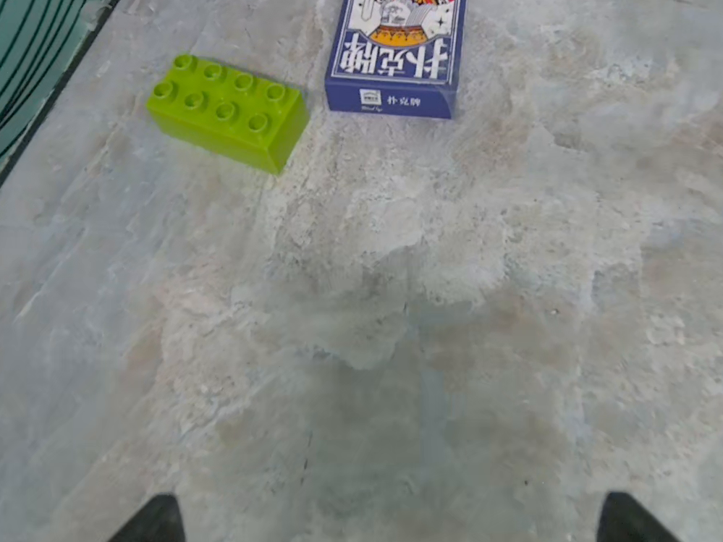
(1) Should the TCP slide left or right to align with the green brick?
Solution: left
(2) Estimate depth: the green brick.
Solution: approx. 9 inches
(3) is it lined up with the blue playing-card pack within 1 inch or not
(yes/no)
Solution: no
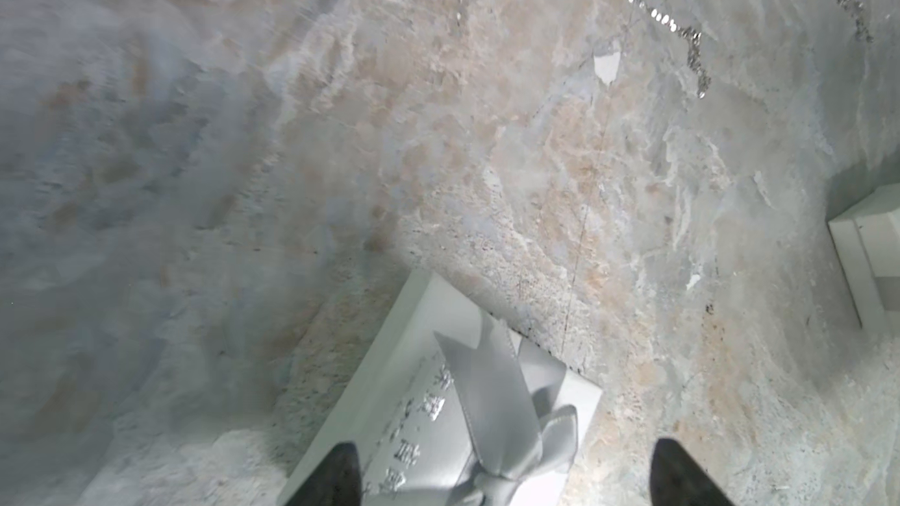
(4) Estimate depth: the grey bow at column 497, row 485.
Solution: approx. 5 inches
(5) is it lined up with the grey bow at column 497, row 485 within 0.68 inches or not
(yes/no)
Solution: no
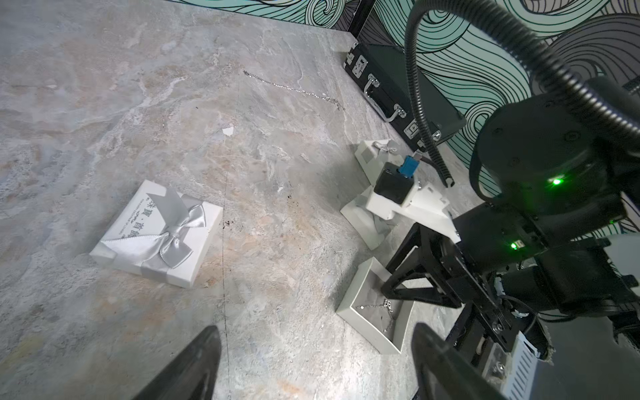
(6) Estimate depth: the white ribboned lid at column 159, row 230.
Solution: approx. 8 inches
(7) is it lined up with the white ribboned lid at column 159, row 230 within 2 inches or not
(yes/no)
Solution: no
